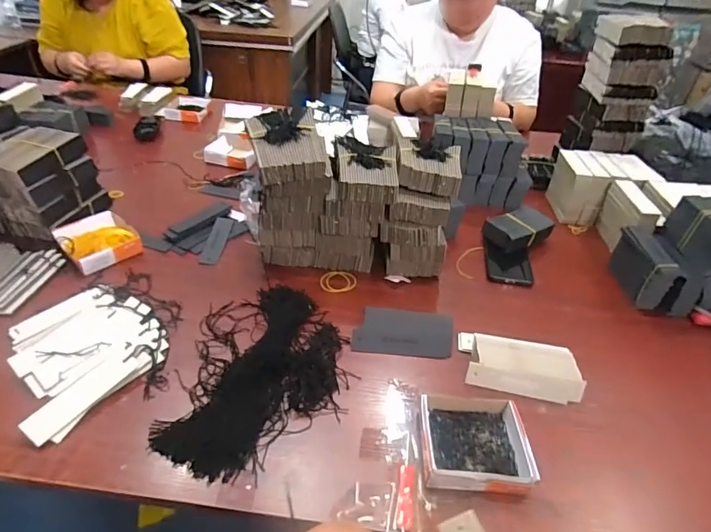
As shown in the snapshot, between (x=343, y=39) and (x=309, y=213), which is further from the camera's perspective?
(x=343, y=39)

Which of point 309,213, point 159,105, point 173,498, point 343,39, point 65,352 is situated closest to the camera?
point 173,498

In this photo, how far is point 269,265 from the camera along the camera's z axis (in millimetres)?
761

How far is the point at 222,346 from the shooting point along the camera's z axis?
2.008 feet

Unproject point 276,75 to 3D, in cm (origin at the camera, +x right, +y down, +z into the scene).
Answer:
(-37.0, -89.3, 212.0)

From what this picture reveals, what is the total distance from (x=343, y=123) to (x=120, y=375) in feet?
2.705

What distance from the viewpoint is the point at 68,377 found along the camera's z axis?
54.0 cm

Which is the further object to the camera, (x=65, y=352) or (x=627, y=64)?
(x=627, y=64)

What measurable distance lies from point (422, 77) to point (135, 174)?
33.71 inches

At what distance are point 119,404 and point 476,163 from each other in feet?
2.465

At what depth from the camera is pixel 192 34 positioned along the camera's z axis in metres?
1.937

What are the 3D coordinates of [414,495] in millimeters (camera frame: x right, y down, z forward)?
(61, 236, 466)

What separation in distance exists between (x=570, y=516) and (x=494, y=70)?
1.206 m

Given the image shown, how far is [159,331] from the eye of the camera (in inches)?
24.22

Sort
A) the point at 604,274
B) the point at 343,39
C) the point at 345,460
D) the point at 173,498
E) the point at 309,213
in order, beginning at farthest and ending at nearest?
the point at 343,39 > the point at 604,274 > the point at 309,213 > the point at 345,460 > the point at 173,498

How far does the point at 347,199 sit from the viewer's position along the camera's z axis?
2.219 ft

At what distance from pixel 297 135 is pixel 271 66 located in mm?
1636

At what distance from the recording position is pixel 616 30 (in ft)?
2.828

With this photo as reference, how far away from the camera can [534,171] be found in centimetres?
106.3

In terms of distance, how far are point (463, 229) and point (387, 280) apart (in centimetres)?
23.9

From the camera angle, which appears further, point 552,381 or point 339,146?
point 339,146

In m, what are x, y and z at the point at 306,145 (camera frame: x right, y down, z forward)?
(-0.070, -0.173, 0.649)

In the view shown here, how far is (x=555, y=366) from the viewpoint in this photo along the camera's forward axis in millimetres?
572
